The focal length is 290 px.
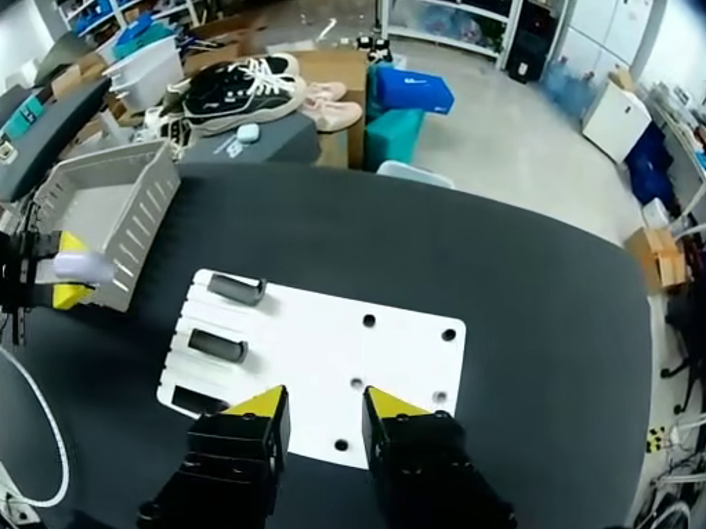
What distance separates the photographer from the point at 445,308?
11.58 inches

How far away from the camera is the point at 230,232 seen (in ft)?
1.096

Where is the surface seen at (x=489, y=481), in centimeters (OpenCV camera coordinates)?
(14.6, 21.6, 21.2)

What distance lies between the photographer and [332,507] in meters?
0.204

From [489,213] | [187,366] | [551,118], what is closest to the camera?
[187,366]

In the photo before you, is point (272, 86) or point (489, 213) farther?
point (272, 86)

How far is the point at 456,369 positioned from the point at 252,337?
0.203m

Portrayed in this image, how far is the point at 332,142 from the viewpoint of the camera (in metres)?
0.800

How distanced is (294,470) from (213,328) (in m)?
0.166

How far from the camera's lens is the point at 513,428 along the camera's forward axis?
0.236 m

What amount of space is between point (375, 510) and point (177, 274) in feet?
1.125

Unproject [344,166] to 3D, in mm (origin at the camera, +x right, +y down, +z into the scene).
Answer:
(-26, -363, 1035)

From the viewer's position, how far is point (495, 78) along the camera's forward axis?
202.2 cm

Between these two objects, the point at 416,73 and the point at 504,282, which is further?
the point at 416,73

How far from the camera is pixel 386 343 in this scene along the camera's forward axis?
270 millimetres

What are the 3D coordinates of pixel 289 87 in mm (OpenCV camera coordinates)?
(-137, -414, 576)

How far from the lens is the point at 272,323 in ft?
0.906

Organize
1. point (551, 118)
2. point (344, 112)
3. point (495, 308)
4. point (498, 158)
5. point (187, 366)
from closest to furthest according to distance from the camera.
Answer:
point (187, 366)
point (495, 308)
point (344, 112)
point (498, 158)
point (551, 118)

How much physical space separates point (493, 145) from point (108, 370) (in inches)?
77.06

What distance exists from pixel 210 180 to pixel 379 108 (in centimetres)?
101.7

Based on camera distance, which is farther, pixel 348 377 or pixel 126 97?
pixel 126 97

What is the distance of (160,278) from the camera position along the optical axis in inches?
12.03

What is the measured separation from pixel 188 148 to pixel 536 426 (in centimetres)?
93.1
